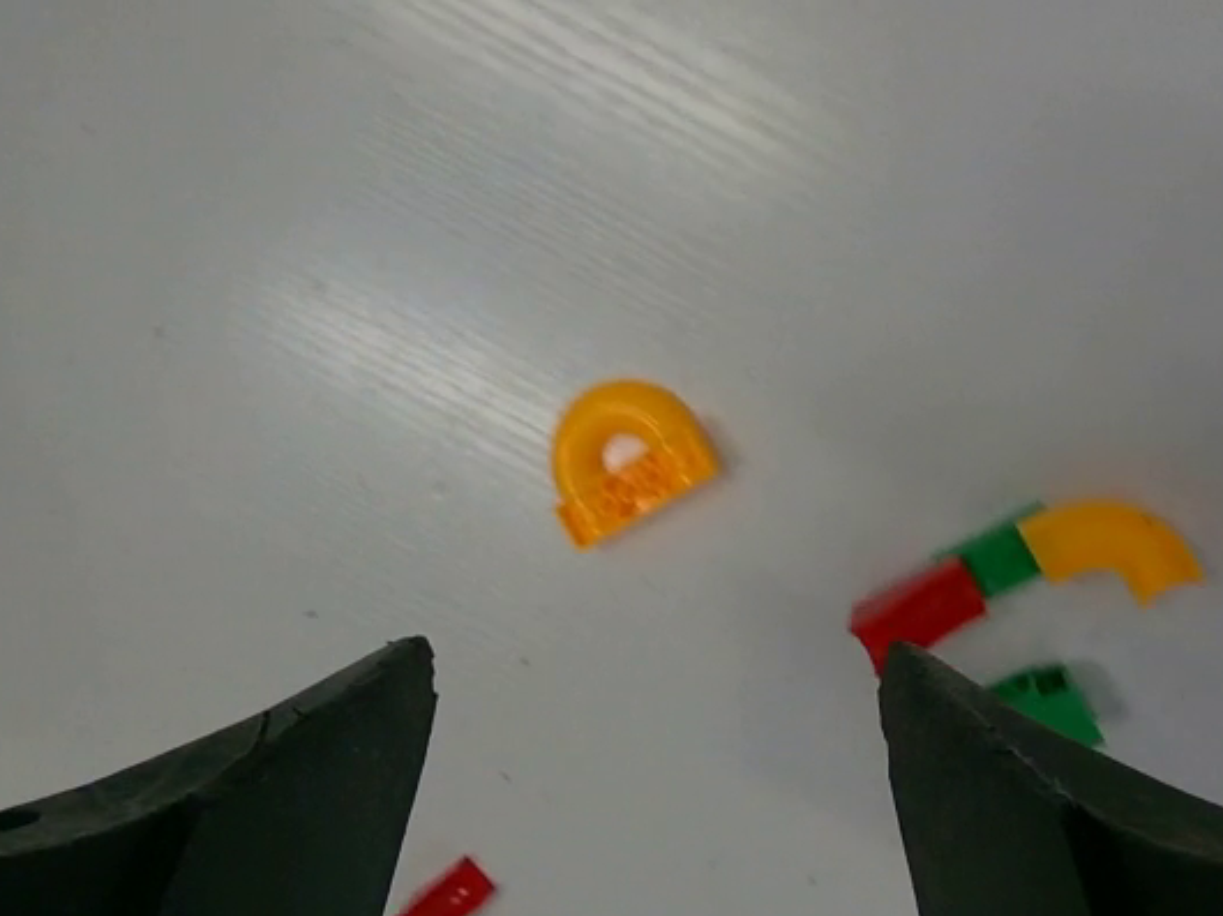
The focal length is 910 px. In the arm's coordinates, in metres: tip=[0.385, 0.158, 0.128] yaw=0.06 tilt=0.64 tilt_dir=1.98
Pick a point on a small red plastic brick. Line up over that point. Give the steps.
Small red plastic brick: pixel (935, 601)
Where the gripper would land: (771, 507)
Offset right in the picture ~ 0.046 m
Offset up in the picture ~ -0.018 m
Picture right, in the arm's axes = (cos(yaw), sin(yaw)) = (cos(0.06), sin(0.06)) = (0.998, 0.060)
Picture up, in the arm's axes = (-sin(yaw), cos(yaw)) = (-0.060, 0.998)
Move = offset right * picture right + offset up * picture up = 0.046 * (0.998, 0.060) + (-0.018) * (-0.060, 0.998) = (0.047, -0.015) m
Target = tip + move = (0.385, 0.158) + (0.047, -0.015) = (0.432, 0.143) m
Distance to move = sqrt(0.047**2 + (-0.015)**2) = 0.049 m
Lined up to begin with (within 0.02 m)? 0.049 >= 0.02, so no
